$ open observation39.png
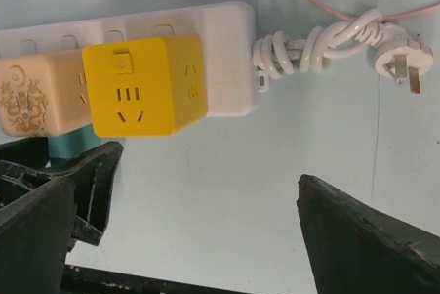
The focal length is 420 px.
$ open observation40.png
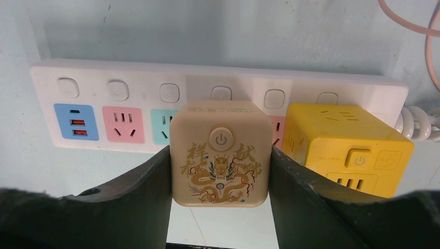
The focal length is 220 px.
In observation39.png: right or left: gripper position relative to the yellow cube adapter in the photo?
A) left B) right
B
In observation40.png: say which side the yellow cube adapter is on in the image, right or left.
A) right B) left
A
